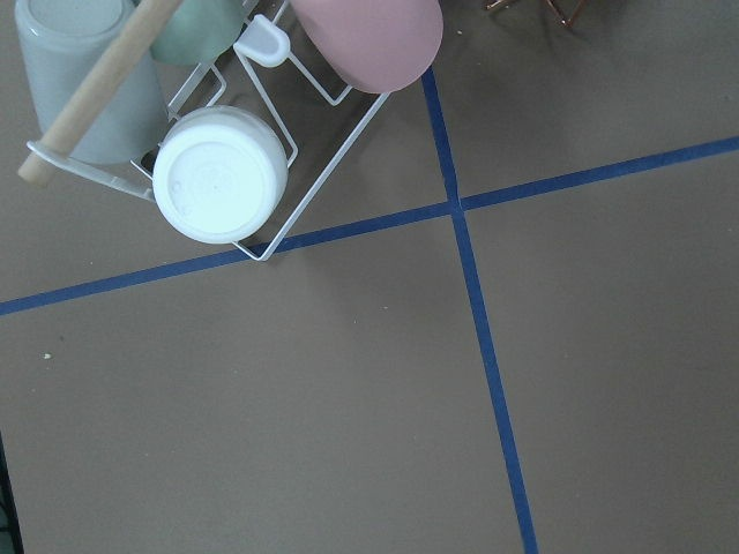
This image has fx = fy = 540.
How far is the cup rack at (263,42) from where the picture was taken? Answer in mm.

Looks like 255 millimetres.

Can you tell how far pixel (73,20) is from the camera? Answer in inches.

Estimated at 10.4 inches.

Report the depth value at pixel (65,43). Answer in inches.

Maybe 10.3 inches.

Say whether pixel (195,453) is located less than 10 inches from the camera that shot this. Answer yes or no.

No.

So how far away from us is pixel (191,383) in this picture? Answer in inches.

Maybe 16.6 inches.

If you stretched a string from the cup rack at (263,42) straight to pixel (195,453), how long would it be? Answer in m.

0.312 metres

